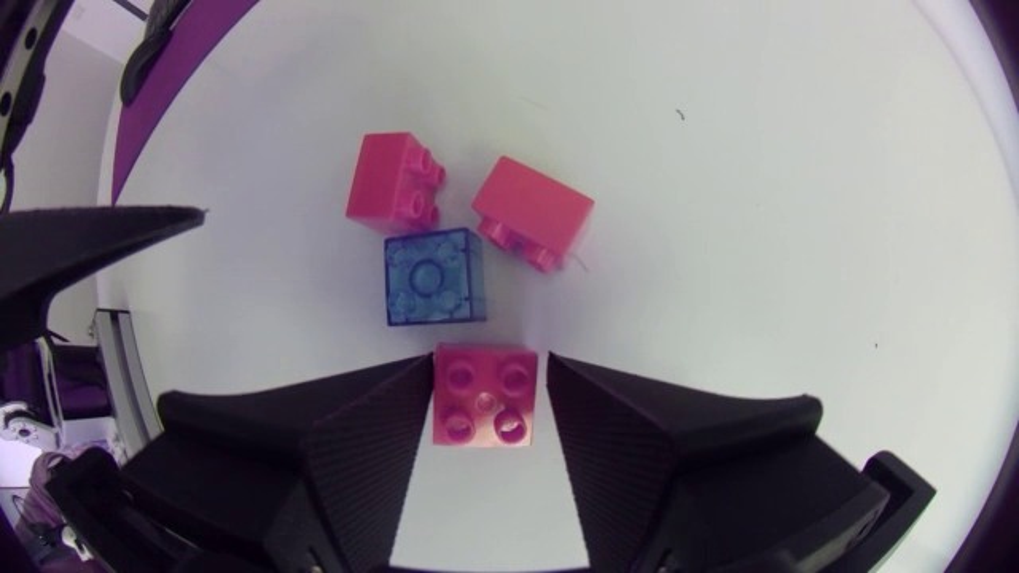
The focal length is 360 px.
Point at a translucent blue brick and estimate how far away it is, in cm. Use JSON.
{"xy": [430, 274], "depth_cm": 11.8}
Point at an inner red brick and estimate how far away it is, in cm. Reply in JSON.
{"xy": [534, 210], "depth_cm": 10.2}
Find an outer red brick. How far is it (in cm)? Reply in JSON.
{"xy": [392, 180], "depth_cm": 11.2}
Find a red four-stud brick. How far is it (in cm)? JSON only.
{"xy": [484, 397], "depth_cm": 12.9}
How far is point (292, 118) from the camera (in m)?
0.167
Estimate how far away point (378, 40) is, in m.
0.163
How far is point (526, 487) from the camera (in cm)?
12.1
